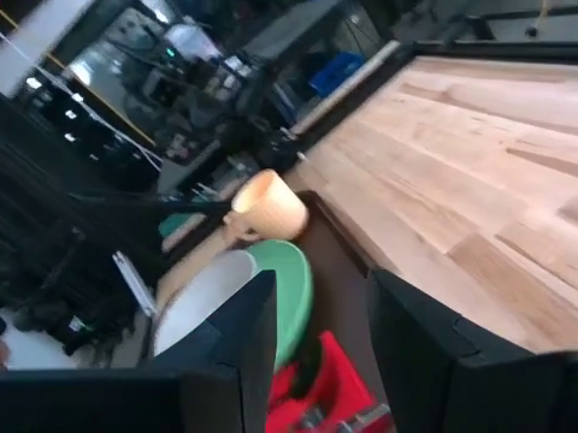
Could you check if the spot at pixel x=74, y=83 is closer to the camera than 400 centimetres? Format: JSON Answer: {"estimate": true}
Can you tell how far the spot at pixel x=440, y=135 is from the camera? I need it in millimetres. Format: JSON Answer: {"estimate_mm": 542}
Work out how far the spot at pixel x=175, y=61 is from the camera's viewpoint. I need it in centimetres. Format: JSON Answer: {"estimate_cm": 64.3}
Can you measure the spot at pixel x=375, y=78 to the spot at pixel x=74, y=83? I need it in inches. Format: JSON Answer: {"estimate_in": 120.1}
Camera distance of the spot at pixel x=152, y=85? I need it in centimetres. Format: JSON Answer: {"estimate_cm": 61.1}
